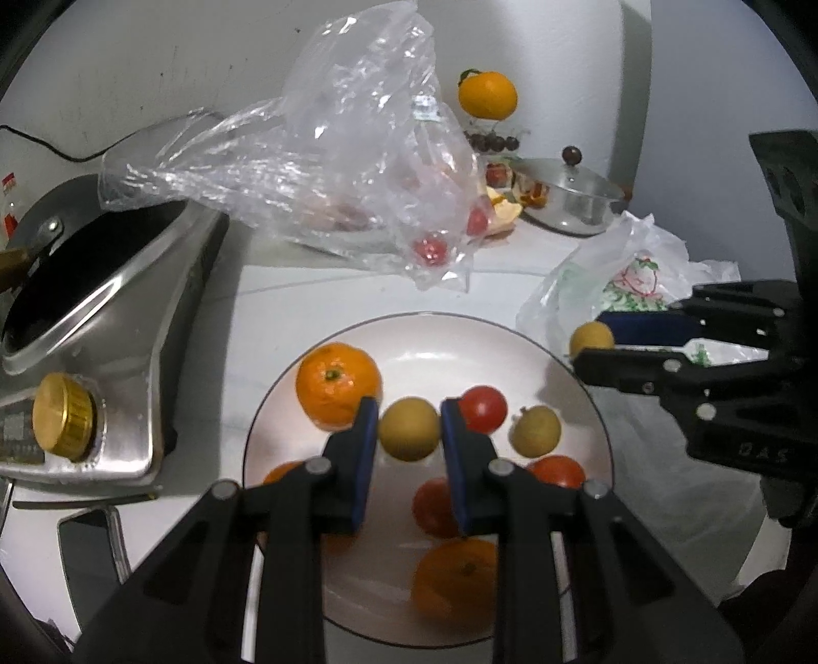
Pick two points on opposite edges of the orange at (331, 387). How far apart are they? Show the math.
Actual size ≈ 4.3 cm
Edges: (304, 411), (369, 356)
Size in the image = √((369 - 304)² + (411 - 356)²) = 85 px
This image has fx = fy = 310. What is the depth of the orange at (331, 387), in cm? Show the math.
Distance from the camera = focal length × actual size / size in the image = 310 × 4.3 / 85 = 15.7 cm
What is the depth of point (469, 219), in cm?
29.7
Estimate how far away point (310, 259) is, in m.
0.31
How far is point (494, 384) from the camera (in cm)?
18.1
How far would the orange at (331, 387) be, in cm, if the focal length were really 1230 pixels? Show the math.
Distance from the camera = focal length × actual size / size in the image = 1230 × 4.3 / 85 = 62.2 cm
